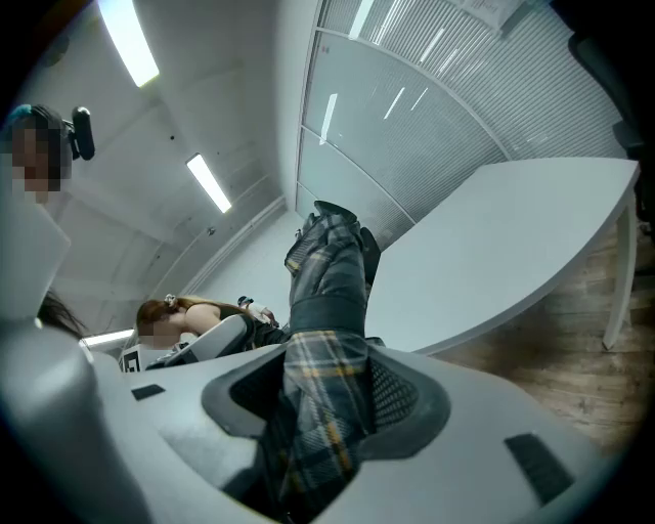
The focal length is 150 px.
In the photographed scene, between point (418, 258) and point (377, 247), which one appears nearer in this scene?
point (418, 258)

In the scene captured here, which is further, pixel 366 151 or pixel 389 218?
pixel 389 218

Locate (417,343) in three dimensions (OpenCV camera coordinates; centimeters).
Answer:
(21.6, 19.3, 32.6)

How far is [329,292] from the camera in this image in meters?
0.088

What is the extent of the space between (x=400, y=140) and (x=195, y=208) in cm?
331.7

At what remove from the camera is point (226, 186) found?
2.511 meters

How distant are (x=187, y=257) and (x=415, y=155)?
4000 mm

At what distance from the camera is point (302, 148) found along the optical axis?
1738 millimetres

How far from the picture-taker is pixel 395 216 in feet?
5.343

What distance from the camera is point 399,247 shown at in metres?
0.980

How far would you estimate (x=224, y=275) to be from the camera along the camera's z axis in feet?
9.729

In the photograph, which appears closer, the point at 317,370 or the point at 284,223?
the point at 317,370

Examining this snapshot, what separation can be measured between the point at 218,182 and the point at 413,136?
3.073 meters

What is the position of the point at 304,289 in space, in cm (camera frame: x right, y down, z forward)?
(-1.5, 1.5, 9.3)

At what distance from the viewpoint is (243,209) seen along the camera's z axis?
113.86 inches

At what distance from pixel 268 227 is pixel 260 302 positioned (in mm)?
1624

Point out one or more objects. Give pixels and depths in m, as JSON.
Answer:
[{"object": "umbrella", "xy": [325, 348], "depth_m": 0.073}]

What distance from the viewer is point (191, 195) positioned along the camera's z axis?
2045 millimetres
